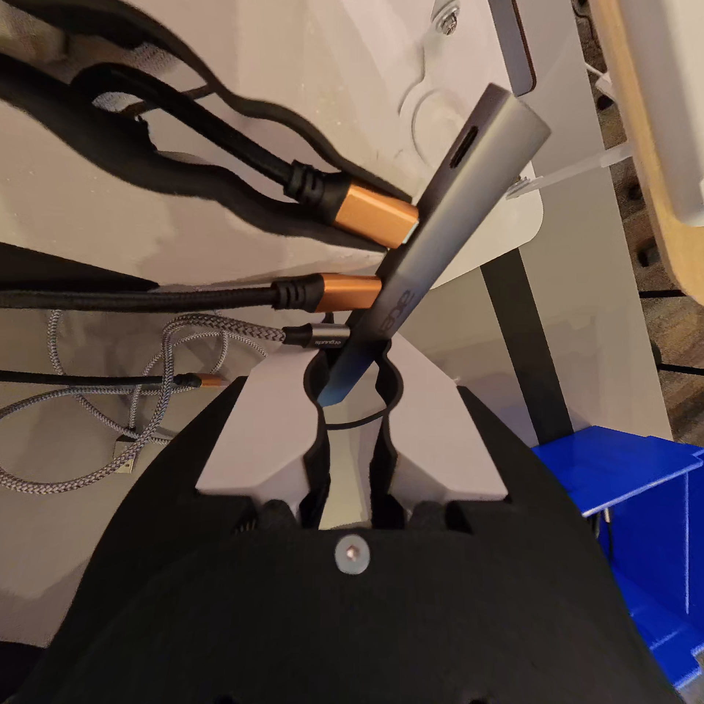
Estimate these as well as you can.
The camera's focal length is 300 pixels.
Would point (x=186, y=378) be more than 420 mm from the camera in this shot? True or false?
False
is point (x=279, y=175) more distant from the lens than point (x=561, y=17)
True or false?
False
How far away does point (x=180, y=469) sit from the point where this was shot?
~67 mm
